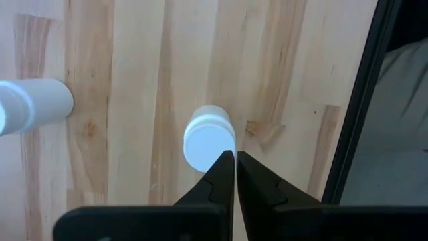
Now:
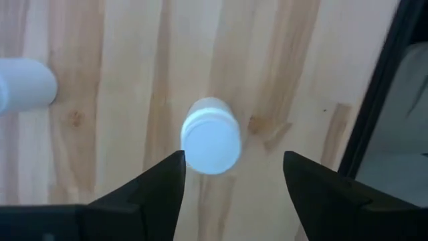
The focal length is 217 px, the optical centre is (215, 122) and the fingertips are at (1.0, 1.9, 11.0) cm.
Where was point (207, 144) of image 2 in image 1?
[206, 146]
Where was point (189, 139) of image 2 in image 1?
[189, 143]
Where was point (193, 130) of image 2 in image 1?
[193, 134]
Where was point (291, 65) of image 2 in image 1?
[281, 71]
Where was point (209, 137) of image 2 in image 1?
[207, 140]
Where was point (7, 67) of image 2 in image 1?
[30, 87]
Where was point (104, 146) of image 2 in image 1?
[116, 153]
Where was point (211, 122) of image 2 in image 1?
[209, 127]
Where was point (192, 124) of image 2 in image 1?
[192, 130]
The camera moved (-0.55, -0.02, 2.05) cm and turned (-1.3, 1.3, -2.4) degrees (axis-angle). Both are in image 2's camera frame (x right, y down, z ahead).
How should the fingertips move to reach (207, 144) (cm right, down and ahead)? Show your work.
In image 1: (206, 146)
Lens distortion: small
With the camera's turn undone = (206, 146) rotated by (1.3, -1.3, 2.4) degrees = (200, 141)
Disparity in x = 200 − 207 = -7 px, too small to triangulate
Estimated depth ≈ 13.1 cm
Right of the camera = (x − centre x) × depth / focal length = (207 − 215) × 13.1 / 217 = -0.5 cm
Down from the camera = (y − centre y) × depth / focal length = (144 − 122) × 13.1 / 217 = 1.3 cm
From the fingertips = (right, down, depth) − fingertips = (-0.5, 1.3, 13.1) − (1.0, 1.9, 11.0) = (-1.5, -0.6, 2.1) cm
Between the fingers? no
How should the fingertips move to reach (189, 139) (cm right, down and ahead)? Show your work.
In image 1: (189, 143)
Lens distortion: small
With the camera's turn undone = (189, 143) rotated by (1.3, -1.3, 2.4) degrees = (183, 137)
Disparity in x = 183 − 189 = -6 px, too small to triangulate
Estimated depth ≈ 13.0 cm
Right of the camera = (x − centre x) × depth / focal length = (189 − 215) × 13.0 / 217 = -1.6 cm
Down from the camera = (y − centre y) × depth / focal length = (139 − 122) × 13.0 / 217 = 1.0 cm
From the fingertips = (right, down, depth) − fingertips = (-1.6, 1.0, 13.0) − (1.0, 1.9, 11.0) = (-2.6, -0.9, 2.0) cm
Between the fingers? no
